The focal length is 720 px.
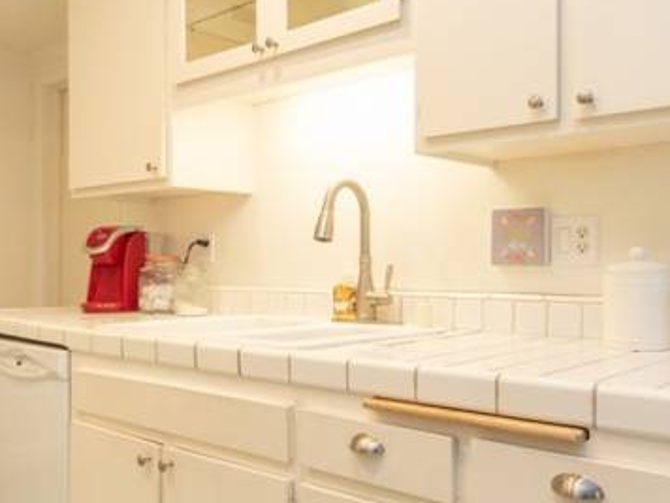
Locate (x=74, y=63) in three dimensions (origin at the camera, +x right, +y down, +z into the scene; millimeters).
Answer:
(-941, -696, 2873)

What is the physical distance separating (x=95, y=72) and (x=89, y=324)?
103 cm

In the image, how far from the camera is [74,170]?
2.89 m

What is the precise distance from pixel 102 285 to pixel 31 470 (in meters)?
0.76

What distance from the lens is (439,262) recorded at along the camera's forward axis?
2.00 metres

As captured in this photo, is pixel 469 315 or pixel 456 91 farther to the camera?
pixel 469 315

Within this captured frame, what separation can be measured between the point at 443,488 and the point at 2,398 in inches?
69.4

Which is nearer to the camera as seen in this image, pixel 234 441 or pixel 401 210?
pixel 234 441

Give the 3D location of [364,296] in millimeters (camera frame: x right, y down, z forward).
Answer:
(93, 132, 2096)

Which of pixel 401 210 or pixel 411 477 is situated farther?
pixel 401 210

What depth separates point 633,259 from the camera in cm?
142

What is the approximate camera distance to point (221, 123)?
257 centimetres

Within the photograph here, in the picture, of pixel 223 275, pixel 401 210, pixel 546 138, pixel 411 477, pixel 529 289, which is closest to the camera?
pixel 411 477

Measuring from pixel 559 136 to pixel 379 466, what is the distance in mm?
746

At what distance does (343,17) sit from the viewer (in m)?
1.83

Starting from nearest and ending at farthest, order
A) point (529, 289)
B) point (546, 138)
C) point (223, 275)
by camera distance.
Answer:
point (546, 138) < point (529, 289) < point (223, 275)

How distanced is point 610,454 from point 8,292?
3.52 metres

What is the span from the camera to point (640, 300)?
140cm

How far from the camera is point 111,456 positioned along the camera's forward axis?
6.25 ft

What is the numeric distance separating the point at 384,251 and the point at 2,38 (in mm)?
2520

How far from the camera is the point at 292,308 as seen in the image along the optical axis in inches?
96.2

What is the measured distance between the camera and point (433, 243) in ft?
6.63

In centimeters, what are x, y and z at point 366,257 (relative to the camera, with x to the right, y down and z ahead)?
(10, 2, 211)
